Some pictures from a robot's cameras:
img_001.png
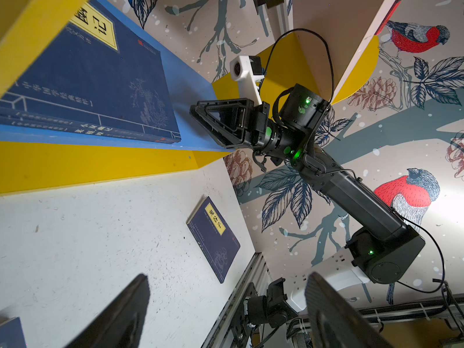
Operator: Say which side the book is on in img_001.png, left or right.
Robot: left
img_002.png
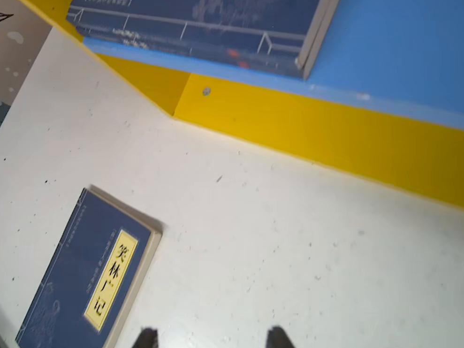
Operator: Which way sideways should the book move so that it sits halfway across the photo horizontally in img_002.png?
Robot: right
